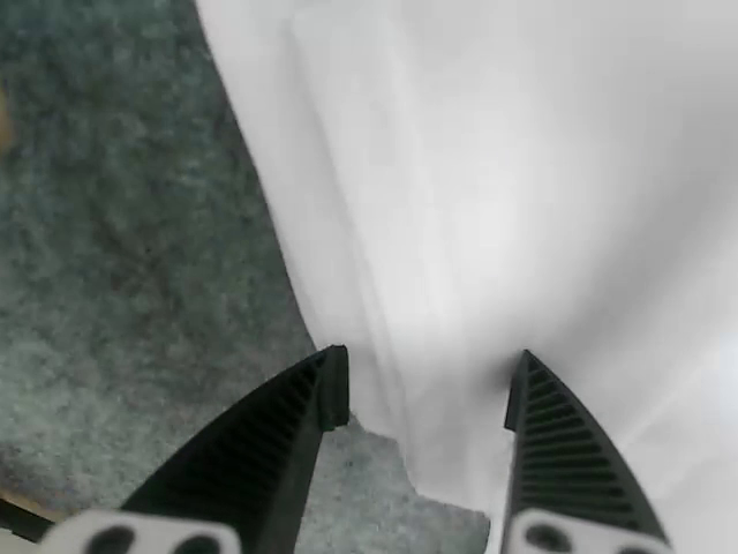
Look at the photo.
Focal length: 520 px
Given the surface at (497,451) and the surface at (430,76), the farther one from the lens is the surface at (497,451).
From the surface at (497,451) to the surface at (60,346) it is 12.1 cm.
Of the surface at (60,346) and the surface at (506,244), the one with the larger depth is the surface at (60,346).
